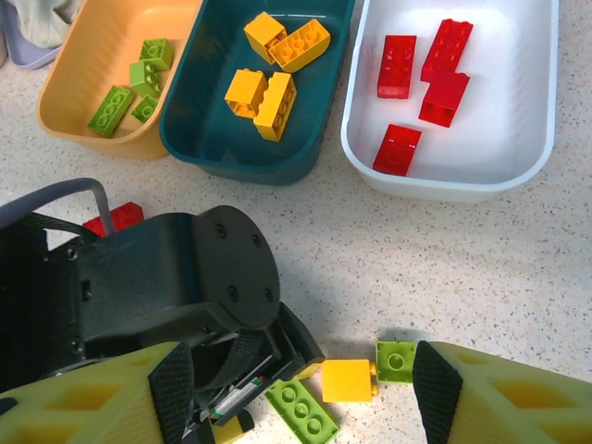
Please indicate whether the gripper jaws are to the right or left of the dark teal tray at <202, 133> in the image.
right
Tell me if the white tray at <496, 145> is on the right or left side of the gripper as shown in the photo.
right
in the photo, which way should the gripper shift sideways to get in line with the red lego at <398, 55>?
right
If the robot picked up the red lego at <398, 55>, which way would it have to carry it in the image to reach the dark teal tray at <202, 133>, down or up?
down
Using the red lego at <398, 55> as the anchor, which vertical direction in the image is the white tray at <496, 145>? Answer up or down.
down
